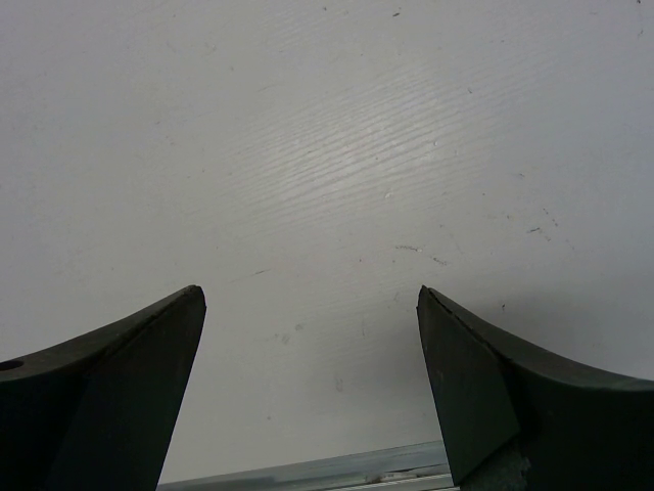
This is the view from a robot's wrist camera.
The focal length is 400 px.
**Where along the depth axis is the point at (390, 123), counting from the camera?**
The image puts the point at (390, 123) at a depth of 27.9 centimeters.

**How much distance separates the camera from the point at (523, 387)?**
Seen from the camera, the point at (523, 387) lies at a depth of 7.1 centimeters.

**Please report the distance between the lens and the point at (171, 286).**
The depth of the point at (171, 286) is 33.5 centimeters.

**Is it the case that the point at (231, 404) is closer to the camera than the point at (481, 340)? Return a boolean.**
False

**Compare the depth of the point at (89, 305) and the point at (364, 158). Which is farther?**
Between the point at (89, 305) and the point at (364, 158), the one lying at greater depth is the point at (89, 305).

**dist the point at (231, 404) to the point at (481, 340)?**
The distance from the point at (231, 404) to the point at (481, 340) is 28.5 centimeters.

